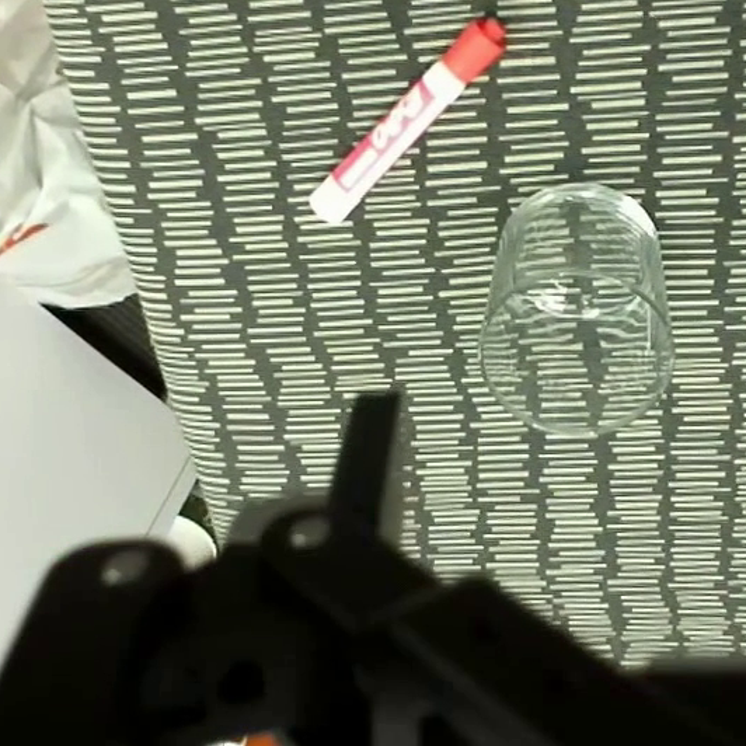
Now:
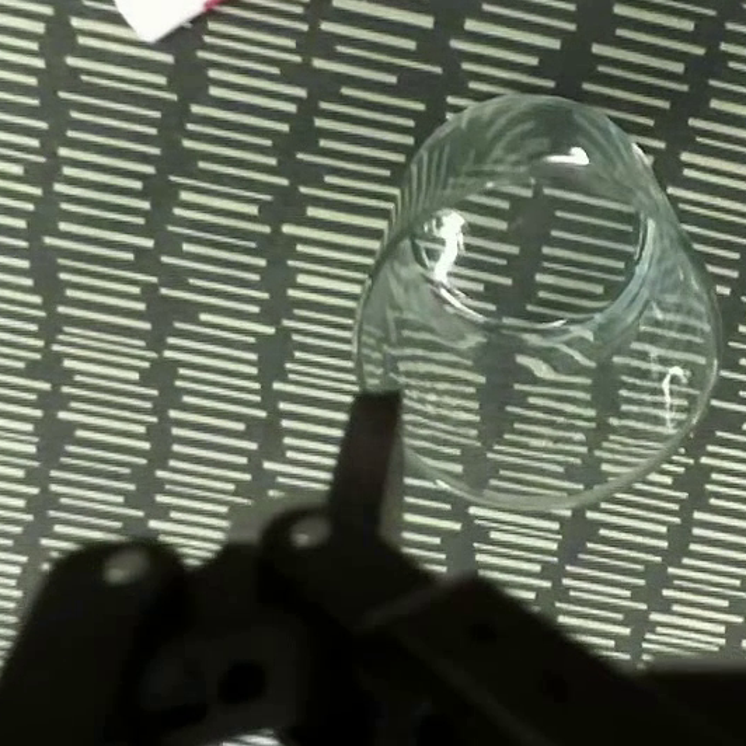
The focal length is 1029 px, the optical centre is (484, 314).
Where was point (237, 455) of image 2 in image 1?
[454, 423]
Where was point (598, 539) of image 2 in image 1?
[684, 421]
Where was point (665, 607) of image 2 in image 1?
[744, 453]
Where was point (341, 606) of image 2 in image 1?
on the gripper
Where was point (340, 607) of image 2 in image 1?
on the gripper
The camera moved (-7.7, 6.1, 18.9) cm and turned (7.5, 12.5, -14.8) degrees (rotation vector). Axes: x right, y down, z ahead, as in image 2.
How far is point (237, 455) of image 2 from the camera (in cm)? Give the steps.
Same point in image 1: (454, 423)
Lens distortion: small
Without the rotation = (454, 423) rotated by (-7.5, -12.5, 14.8) degrees = (176, 525)
Disparity in y = 525 - 455 = 70 px
Pixels from centre = 525 - 314 = 211 px
Depth = (focal length × move down - pixels from centre × move ahead) / disparity = (1029 × 6.1 - 211 × 18.9) / 70 = (6276.9 - 3987.9) / 70 = 2289 / 70 = 32.7 cm
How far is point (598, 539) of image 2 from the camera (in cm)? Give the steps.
Same point in image 1: (684, 421)
Lens distortion: small
Without the rotation = (684, 421) rotated by (-7.5, -12.5, 14.8) degrees = (410, 576)
Disparity in x = 410 - 598 = -188 px
Pixels from centre = 410 - 484 = -74 px
Depth = (focal length × move right - pixels from centre × move ahead) / disparity = (1029 × (-7.7) - (-74) × 18.9) / (-188) = (-7923.3 - (-1398.6)) / (-188) = -6524.7 / (-188) = 34.7 cm
